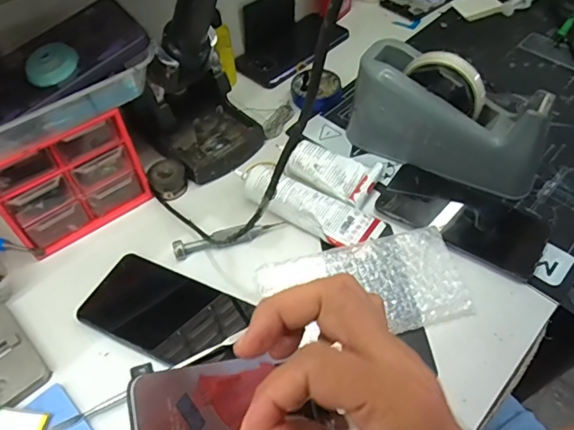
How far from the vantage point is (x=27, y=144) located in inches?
15.61

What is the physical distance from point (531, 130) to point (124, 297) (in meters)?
0.397

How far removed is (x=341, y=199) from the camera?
488 millimetres

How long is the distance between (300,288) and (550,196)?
0.384 metres

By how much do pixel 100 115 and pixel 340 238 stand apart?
0.236 meters

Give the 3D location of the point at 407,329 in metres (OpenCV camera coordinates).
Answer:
(0.103, 0.098, 0.408)

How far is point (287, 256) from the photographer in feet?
1.529

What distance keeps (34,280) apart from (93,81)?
195 mm

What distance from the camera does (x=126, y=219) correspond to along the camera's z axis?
50.2cm

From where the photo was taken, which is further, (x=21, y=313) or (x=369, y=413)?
(x=21, y=313)

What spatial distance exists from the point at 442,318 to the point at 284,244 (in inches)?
6.39

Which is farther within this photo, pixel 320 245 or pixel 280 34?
pixel 280 34

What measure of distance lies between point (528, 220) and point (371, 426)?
351 millimetres

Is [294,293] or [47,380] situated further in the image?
[47,380]

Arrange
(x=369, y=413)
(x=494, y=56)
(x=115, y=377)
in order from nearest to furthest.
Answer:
(x=369, y=413)
(x=115, y=377)
(x=494, y=56)

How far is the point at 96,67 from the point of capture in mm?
410

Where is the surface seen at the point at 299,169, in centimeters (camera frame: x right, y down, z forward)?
(1.3, -4.8, 50.8)

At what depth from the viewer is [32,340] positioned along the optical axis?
1.409ft

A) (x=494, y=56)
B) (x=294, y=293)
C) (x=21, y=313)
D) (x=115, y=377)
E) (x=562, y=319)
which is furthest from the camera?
(x=562, y=319)

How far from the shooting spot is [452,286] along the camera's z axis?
0.422m

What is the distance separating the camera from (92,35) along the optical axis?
436 millimetres

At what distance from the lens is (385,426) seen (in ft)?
0.615

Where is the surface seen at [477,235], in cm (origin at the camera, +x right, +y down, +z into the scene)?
(18.2, 2.0, 45.3)
